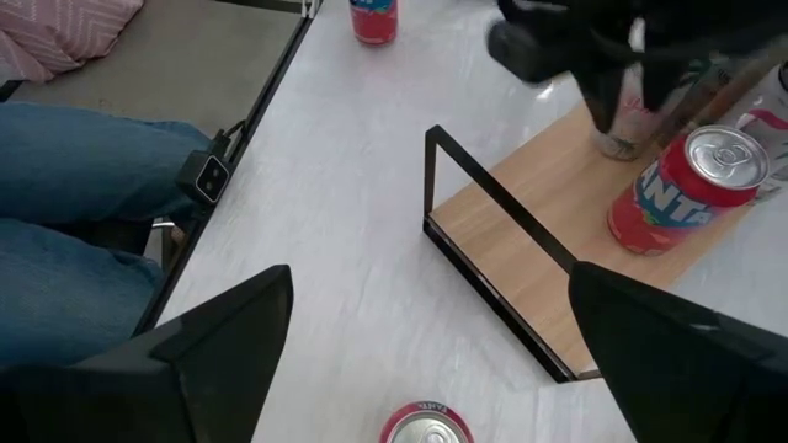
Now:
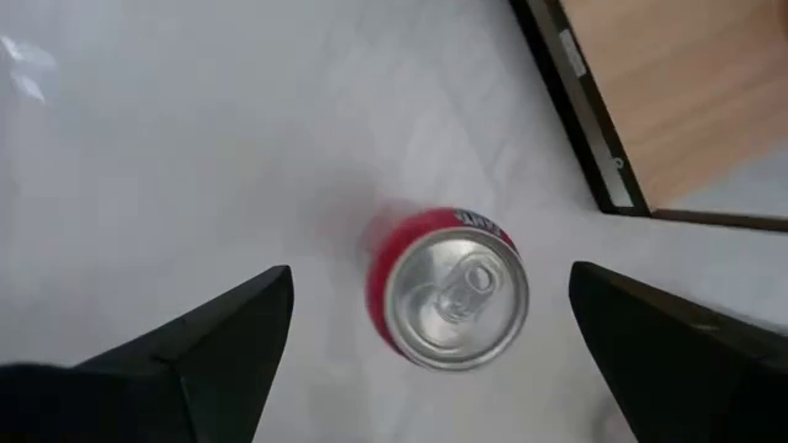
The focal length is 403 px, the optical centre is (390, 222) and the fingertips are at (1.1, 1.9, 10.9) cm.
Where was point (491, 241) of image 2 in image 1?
[440, 416]
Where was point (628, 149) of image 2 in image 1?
[543, 335]
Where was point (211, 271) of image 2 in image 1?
out of view
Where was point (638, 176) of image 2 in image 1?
[557, 353]
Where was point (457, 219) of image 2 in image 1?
[419, 407]
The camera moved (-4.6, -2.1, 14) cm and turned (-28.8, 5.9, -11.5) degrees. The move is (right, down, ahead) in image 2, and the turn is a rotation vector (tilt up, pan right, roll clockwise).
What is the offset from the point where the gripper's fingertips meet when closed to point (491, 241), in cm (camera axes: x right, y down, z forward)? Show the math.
Same point in image 1: (440, 416)
Lens distortion: small
Without the rotation = (440, 416) rotated by (28.8, -5.9, 11.5) degrees = (379, 202)
Parallax in x = 379 - 491 = -112 px
Pixels from centre = 379 - 390 = -11 px
Depth = (focal length * move right - pixels from centre * move ahead) / parallax = (403 * (-4.6) - (-11) * 14) / (-112) = (-1853.8 - (-154)) / (-112) = -1699.8 / (-112) = 15.2 cm
Right of the camera = (x - centre x) * depth / focal length = (491 - 390) * 15.2 / 403 = 3.8 cm
Down from the camera = (y - centre y) * depth / focal length = (241 - 222) * 15.2 / 403 = 0.7 cm
Offset = (right, down, depth) - fingertips = (3.8, 0.7, 15.2) - (1.1, 1.9, 10.9) = (2.7, -1.2, 4.3) cm
If I closed now, would that point be between the fingertips? no
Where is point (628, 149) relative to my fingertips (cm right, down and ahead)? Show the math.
Same point in image 1: (543, 335)
Lens distortion: small
Without the rotation = (543, 335) rotated by (28.8, -5.9, 11.5) degrees = (489, 152)
Parallax in x = 489 - 628 = -139 px
Pixels from centre = 489 - 390 = 99 px
Depth = (focal length * move right - pixels from centre * move ahead) / parallax = (403 * (-4.6) - 99 * 14) / (-139) = (-1853.8 - 1386) / (-139) = -3239.8 / (-139) = 23.3 cm
Right of the camera ~ 13.9 cm
Down from the camera ~ -4.3 cm
Offset = (right, down, depth) - fingertips = (13.9, -4.3, 23.3) - (1.1, 1.9, 10.9) = (12.8, -6.2, 12.4) cm
If I closed now, would that point be between the fingertips? no
